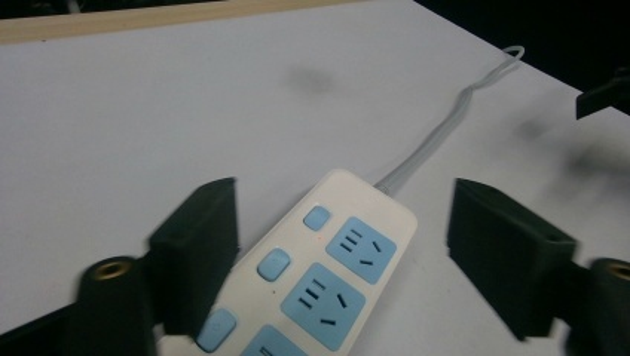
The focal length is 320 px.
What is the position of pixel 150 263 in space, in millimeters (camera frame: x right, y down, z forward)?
(-34, 18, 67)

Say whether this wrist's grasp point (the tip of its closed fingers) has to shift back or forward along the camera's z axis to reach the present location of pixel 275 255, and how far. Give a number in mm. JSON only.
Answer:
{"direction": "forward", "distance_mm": 67}

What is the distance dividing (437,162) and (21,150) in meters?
0.34

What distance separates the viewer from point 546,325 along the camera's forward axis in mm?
68

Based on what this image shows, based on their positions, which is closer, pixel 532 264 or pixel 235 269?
pixel 532 264

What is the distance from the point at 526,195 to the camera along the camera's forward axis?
1.009 feet

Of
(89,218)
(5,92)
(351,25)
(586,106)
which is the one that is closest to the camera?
(89,218)

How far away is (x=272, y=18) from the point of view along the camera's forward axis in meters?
0.44

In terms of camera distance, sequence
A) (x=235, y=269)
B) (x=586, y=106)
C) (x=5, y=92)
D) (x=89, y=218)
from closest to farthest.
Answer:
1. (x=235, y=269)
2. (x=89, y=218)
3. (x=5, y=92)
4. (x=586, y=106)

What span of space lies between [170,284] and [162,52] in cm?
34.0

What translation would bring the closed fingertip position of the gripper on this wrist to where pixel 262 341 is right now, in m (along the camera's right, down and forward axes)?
(-0.034, 0.069, 0.037)

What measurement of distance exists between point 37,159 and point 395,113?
31.6 centimetres

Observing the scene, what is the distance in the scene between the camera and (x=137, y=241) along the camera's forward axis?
20.1 centimetres

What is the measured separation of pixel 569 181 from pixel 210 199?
38.6 centimetres

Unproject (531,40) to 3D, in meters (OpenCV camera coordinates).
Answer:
(0.421, -0.269, 0.623)

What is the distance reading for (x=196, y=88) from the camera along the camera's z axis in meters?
0.31

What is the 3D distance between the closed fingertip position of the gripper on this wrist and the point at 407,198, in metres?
0.17

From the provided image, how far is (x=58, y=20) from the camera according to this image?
343 mm

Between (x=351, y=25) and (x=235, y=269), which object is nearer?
(x=235, y=269)

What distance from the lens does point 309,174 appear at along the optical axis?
26.8cm

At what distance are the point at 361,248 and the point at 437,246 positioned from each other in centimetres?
8.2

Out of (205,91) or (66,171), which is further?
(205,91)

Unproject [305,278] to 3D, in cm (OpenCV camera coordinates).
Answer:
(-0.5, 5.5, 17.6)

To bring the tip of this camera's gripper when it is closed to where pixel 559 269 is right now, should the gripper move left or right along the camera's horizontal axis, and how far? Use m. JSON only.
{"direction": "right", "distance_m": 0.040}

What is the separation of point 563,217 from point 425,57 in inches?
10.89

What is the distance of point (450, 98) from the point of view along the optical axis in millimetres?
398

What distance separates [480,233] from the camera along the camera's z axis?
0.268 ft
